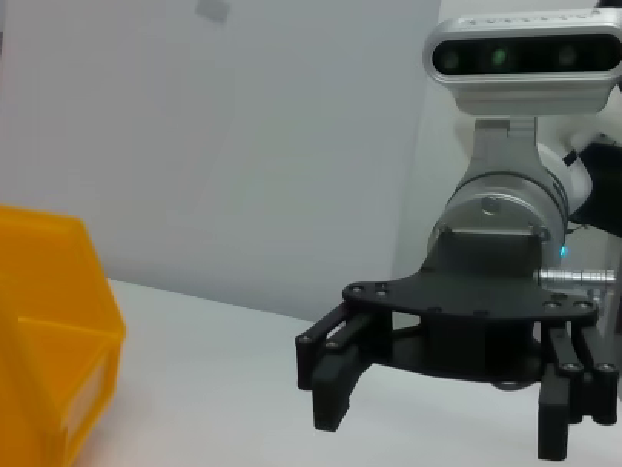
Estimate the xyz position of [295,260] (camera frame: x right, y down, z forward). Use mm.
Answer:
(-15, 26, 890)

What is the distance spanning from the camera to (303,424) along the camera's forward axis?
60.5 centimetres

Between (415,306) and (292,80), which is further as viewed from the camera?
(292,80)

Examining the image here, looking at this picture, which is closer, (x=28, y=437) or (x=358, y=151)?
(x=28, y=437)

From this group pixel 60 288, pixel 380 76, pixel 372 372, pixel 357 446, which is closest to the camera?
pixel 60 288

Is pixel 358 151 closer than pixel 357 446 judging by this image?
No

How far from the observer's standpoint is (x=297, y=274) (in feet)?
2.925

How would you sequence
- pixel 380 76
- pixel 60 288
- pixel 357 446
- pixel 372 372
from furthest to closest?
pixel 380 76 → pixel 372 372 → pixel 357 446 → pixel 60 288

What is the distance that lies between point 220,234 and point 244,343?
0.174 m

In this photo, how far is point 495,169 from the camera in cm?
46.8

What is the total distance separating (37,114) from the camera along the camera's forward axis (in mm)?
887

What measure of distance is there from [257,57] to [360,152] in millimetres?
131

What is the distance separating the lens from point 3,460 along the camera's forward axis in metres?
0.408

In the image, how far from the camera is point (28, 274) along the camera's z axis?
1.692 feet

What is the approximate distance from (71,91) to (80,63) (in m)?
0.028

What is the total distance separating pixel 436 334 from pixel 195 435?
223mm

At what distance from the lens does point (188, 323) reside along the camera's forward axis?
0.769 metres

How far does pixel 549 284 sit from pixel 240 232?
49.8 cm

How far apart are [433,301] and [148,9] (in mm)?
562

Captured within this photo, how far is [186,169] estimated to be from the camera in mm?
886

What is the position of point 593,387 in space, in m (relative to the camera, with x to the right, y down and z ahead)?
(0.104, 0.057, 0.360)

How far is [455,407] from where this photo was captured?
0.685 meters

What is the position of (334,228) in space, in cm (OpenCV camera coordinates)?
(2.2, -0.5, 88.3)
